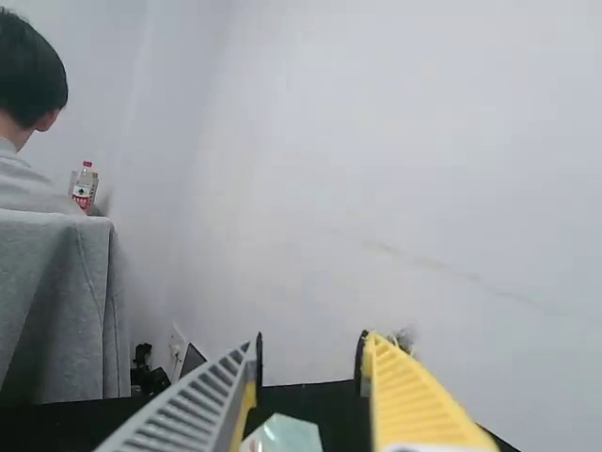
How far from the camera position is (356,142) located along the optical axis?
1073 mm

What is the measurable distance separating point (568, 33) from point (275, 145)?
82.9cm

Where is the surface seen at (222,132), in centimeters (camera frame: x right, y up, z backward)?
(-26.5, 35.1, -167.0)

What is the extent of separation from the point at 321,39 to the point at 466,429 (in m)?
1.324

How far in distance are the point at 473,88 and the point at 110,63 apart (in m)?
1.484

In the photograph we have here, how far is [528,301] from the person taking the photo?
0.691 metres

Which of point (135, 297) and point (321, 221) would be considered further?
point (135, 297)

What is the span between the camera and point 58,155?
1.758 m

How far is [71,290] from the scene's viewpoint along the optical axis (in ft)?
2.223

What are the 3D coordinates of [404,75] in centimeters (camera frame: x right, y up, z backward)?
(26.3, 33.7, -98.7)

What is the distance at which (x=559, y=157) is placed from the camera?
69.3cm

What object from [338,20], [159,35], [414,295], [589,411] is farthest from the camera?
[159,35]

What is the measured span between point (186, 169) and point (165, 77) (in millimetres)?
377

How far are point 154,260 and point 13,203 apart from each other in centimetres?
120.7

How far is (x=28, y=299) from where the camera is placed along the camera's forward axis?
650 millimetres

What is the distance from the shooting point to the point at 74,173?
1.773 m

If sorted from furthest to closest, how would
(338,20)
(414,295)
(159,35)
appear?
(159,35) → (338,20) → (414,295)

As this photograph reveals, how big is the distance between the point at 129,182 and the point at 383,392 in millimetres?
1775

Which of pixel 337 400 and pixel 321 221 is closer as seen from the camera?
pixel 337 400

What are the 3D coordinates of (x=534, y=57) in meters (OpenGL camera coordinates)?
(0.430, 0.289, -0.755)

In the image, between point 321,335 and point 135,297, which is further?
point 135,297

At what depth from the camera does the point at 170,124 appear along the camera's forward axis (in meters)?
1.763

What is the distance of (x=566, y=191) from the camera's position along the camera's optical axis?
0.674 metres
